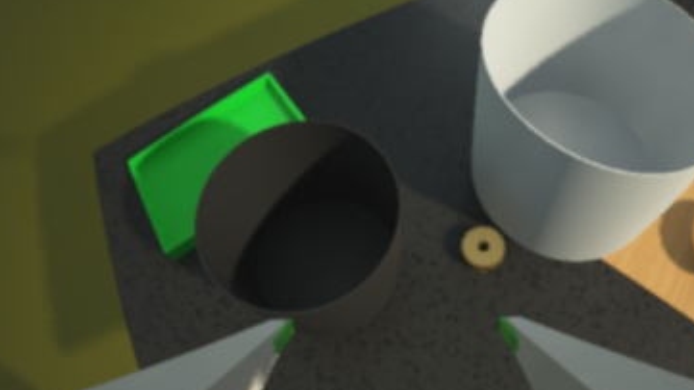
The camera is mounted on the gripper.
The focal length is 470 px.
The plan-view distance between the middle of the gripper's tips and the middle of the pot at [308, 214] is 15.1 cm.
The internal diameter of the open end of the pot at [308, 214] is 16.2 cm.
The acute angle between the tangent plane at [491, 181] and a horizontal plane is 88 degrees.
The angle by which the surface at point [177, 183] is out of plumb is 90 degrees.
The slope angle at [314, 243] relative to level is 0 degrees.
